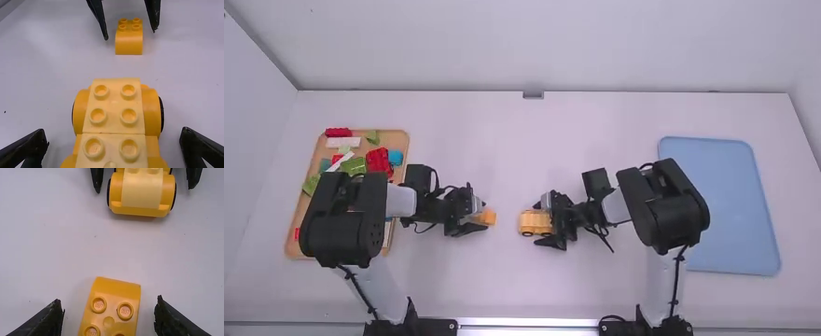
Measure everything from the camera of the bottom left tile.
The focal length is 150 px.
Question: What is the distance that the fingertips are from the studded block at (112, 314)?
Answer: roughly 0.7 centimeters

